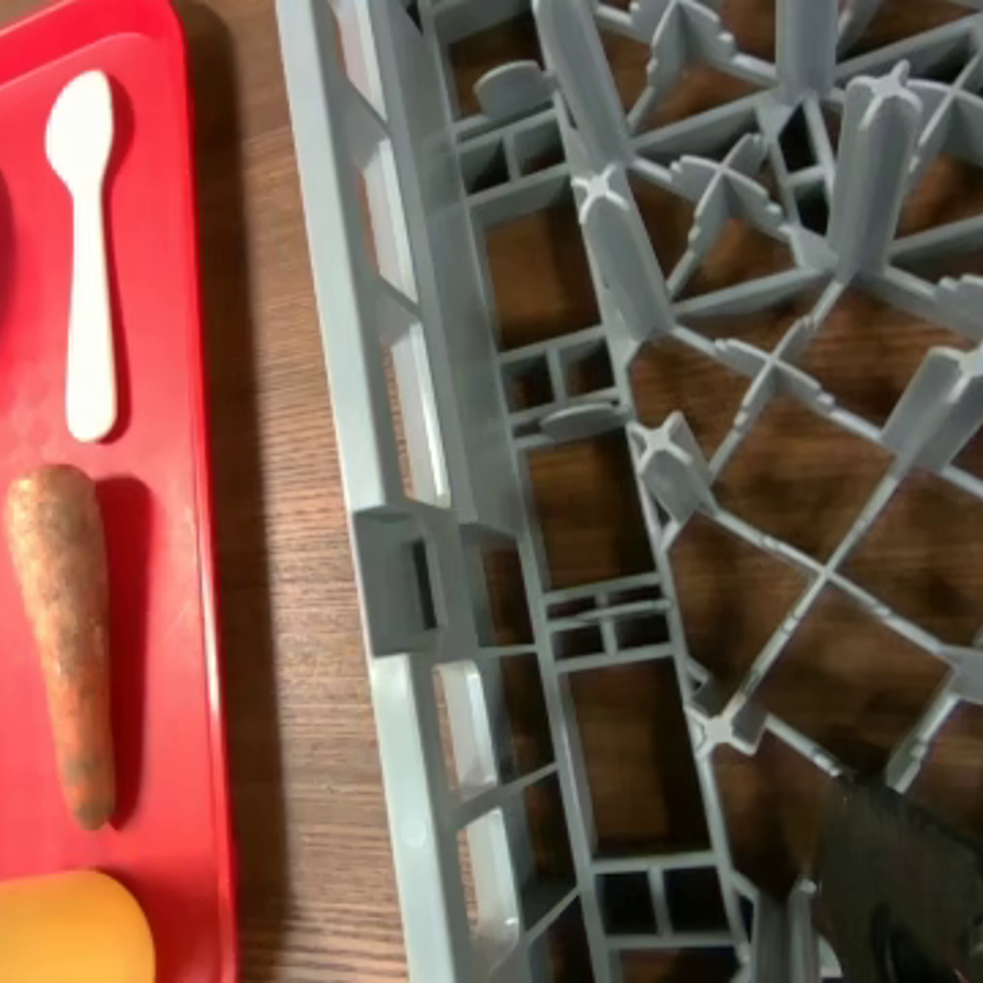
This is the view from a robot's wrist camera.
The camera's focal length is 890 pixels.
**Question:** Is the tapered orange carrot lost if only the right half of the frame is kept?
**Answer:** yes

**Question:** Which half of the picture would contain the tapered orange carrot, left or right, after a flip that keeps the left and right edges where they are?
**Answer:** left

